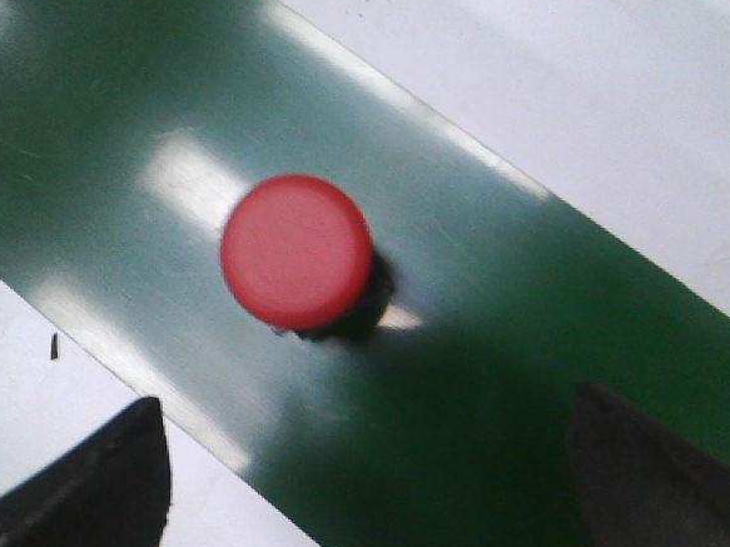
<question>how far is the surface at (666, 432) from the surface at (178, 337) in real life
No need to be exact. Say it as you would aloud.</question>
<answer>Seventeen centimetres</answer>
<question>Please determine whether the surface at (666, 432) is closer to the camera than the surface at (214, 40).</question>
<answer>Yep</answer>
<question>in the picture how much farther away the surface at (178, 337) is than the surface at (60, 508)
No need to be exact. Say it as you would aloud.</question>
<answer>Fourteen centimetres</answer>
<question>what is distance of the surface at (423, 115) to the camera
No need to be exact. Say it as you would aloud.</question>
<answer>Twenty-two centimetres</answer>
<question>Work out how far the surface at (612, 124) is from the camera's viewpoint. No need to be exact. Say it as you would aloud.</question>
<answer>Twenty-nine centimetres</answer>
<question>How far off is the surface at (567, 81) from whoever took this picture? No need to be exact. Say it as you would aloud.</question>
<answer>Thirty centimetres</answer>
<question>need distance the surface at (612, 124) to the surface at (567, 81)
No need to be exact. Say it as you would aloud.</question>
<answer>Three centimetres</answer>
